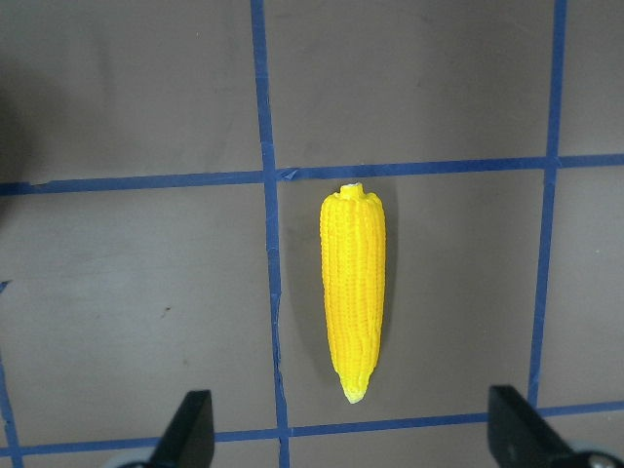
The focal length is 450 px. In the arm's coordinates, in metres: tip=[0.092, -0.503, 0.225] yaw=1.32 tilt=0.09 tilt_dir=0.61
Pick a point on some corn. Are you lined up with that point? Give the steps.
Corn: at (352, 214)
Spot straight below the gripper: (312, 259)
Error right in the image: about 0.029 m
Error up in the image: about 0.044 m
Image right, in the arm's axes = (cos(yaw), sin(yaw)) = (cos(1.32), sin(1.32)) = (0.248, 0.969)
Image up, in the arm's axes = (-sin(yaw), cos(yaw)) = (-0.969, 0.248)
Move = error right * image right + error up * image up = 0.029 * (0.248, 0.969) + 0.044 * (-0.969, 0.248) = (-0.035, 0.039) m
New position = tip + move = (0.092, -0.503) + (-0.035, 0.039) = (0.057, -0.464) m
Length of the move = sqrt((-0.035)^2 + 0.039^2) = 0.052 m
Lined up (within 0.02 m)? 0.052 >= 0.02, so no
